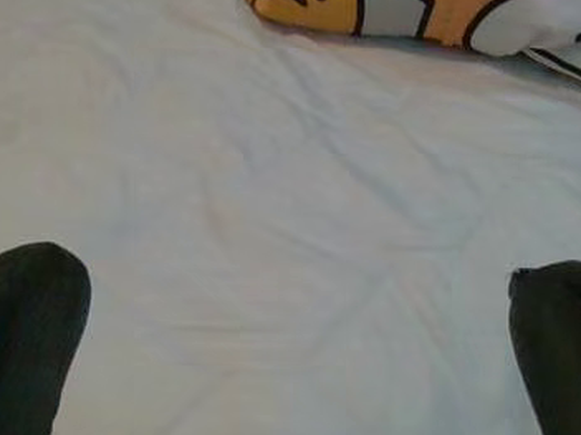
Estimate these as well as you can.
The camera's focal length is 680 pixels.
**Question:** What's the camera's distance to point (426, 326)? Roughly is fine.
**Answer:** 32 centimetres

**Question:** What's the camera's distance to point (345, 288)? Roughly is fine.
**Answer:** 34 centimetres

**Question:** What's the camera's distance to point (192, 308)? Roughly is fine.
**Answer:** 33 centimetres

**Question:** What's the camera's distance to point (151, 391)? Roughly is fine.
**Answer:** 30 centimetres

**Question:** What's the camera's distance to point (240, 65)? Roughly is fine.
**Answer:** 48 centimetres

